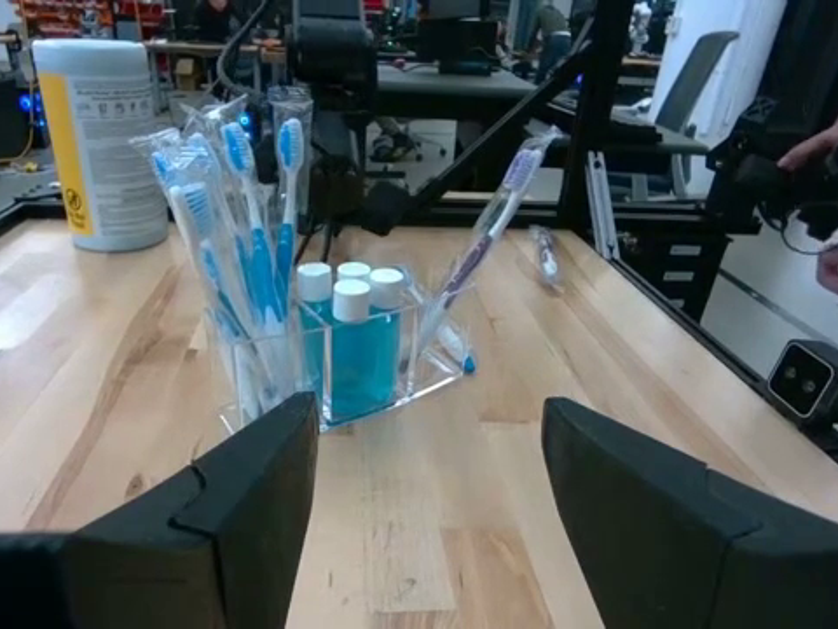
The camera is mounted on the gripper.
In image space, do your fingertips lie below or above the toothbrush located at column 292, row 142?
Below.
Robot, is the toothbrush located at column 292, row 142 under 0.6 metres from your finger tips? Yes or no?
Yes.
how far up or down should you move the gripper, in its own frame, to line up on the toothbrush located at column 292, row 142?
Up by 0.040 metres.
